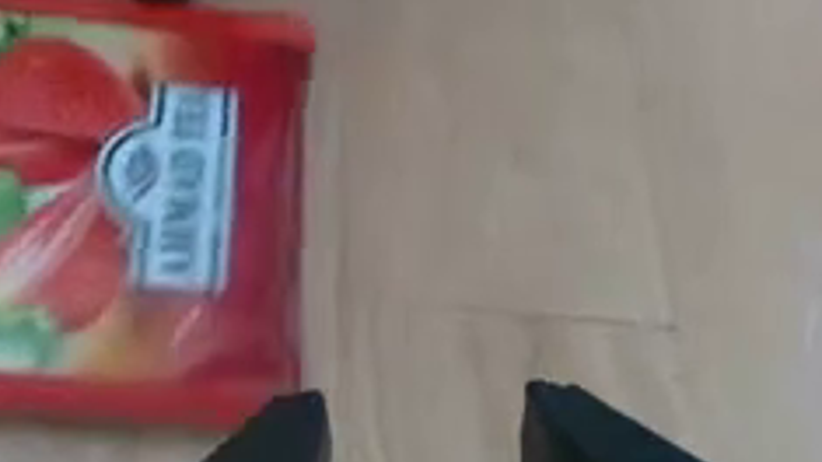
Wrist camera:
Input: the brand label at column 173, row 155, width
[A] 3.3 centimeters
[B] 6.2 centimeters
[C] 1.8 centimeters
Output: C
